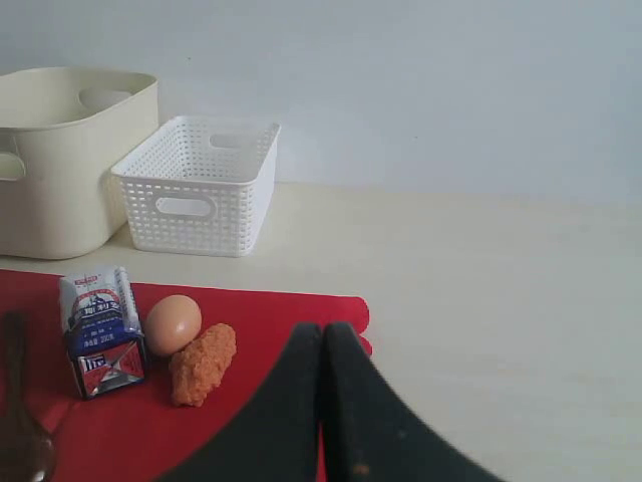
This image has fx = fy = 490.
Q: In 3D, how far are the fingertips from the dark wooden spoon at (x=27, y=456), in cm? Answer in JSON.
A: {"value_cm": 27.2}
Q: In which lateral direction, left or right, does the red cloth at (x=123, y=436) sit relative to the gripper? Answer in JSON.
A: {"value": "left"}
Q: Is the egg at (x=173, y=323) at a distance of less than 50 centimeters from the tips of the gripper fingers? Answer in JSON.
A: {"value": true}
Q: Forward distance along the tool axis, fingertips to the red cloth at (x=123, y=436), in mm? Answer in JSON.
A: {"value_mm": 156}
